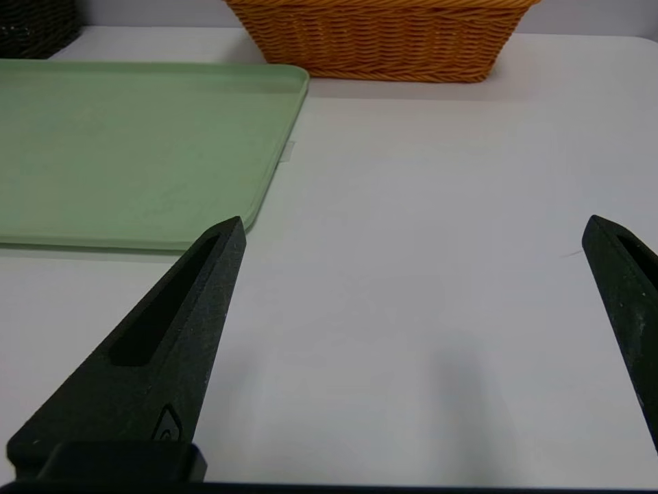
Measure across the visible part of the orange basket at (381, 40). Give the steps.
Real span ≈ 23.8 cm
Edge pixels: (254, 41), (506, 41)
Apparent span = 506 - 254 = 252 px
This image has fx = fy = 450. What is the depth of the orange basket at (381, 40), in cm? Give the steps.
Depth = focal length · real span / apparent span = 450 · 23.8 / 252 = 42.5 cm
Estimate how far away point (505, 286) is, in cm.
24.8
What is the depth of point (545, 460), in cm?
17.8
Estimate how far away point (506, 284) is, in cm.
24.9
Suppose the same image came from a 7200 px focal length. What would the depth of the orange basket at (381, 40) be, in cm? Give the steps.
Depth = focal length · real span / apparent span = 7200 · 23.8 / 252 = 680.0 cm
